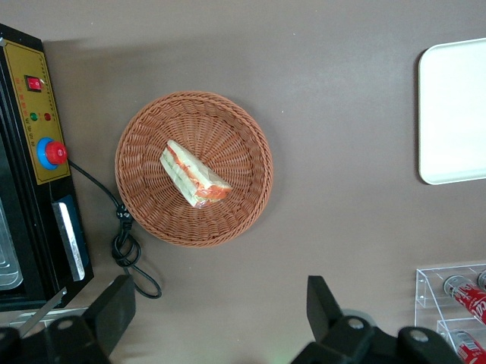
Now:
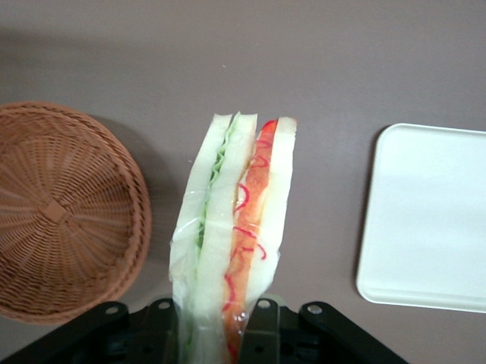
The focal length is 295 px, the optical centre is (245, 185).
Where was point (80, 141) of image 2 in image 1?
[202, 115]
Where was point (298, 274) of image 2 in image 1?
[375, 177]
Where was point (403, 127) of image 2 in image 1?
[438, 47]
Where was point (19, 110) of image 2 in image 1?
[168, 100]
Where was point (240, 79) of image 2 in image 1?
[307, 41]
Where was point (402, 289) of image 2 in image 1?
[454, 171]
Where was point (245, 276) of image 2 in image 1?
moved
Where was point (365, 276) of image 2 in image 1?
[425, 167]
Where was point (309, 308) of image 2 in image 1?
on the gripper
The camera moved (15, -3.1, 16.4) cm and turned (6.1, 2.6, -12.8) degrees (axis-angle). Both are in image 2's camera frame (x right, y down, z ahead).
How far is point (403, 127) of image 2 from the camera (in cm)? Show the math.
In image 1: (438, 47)
Lens distortion: small
With the camera's turn undone = (438, 47) rotated by (-6.1, -2.6, 12.8) degrees = (434, 128)
Parallax in x = 434 - 403 = 31 px
Pixels from centre = 434 - 245 = 189 px
Depth = (focal length · move right - pixels from centre · move ahead) / parallax = (295 · 15 - 189 · 16.4) / 31 = (4425 - 3099.6) / 31 = 1325.4 / 31 = 42.8 cm
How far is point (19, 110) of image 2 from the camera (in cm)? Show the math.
In image 1: (168, 100)
Lens distortion: small
With the camera's turn undone = (168, 100) rotated by (-6.1, -2.6, 12.8) degrees = (173, 116)
Parallax in x = 173 - 19 = 154 px
Pixels from centre = 173 - 245 = -72 px
Depth = (focal length · move right - pixels from centre · move ahead) / parallax = (295 · 15 - (-72) · 16.4) / 154 = (4425 - (-1180.8)) / 154 = 5605.8 / 154 = 36.4 cm
